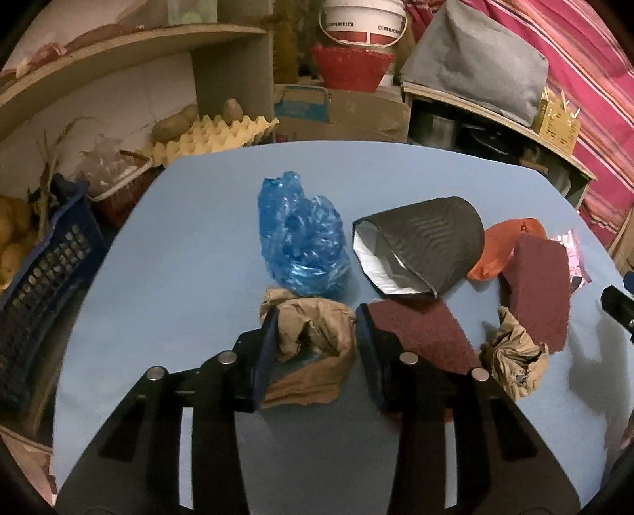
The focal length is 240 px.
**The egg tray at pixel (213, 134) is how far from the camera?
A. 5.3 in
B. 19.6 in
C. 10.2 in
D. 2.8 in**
B

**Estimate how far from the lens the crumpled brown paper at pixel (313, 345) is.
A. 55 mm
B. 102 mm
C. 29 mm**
B

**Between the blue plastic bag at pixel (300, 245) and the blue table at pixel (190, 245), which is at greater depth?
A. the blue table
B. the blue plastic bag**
A

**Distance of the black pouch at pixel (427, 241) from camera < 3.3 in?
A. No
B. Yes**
A

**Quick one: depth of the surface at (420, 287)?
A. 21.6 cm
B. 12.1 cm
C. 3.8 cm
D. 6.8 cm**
B

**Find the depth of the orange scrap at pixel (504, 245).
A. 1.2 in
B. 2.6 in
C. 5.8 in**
C

